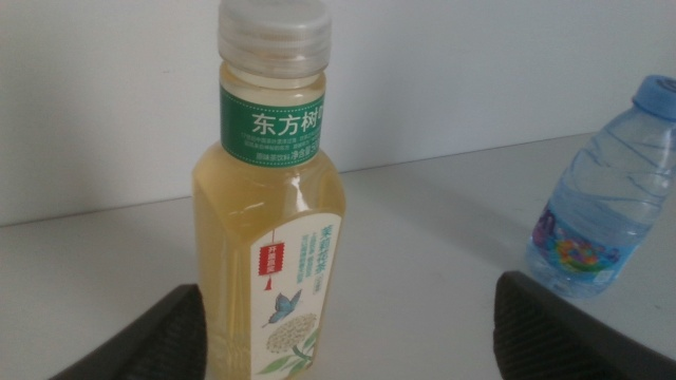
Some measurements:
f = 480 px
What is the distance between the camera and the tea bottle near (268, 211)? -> about 7.9 inches
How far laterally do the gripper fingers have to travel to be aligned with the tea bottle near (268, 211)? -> left: 1.3 inches
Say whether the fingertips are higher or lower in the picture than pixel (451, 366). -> higher
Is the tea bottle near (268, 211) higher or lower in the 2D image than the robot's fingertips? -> higher
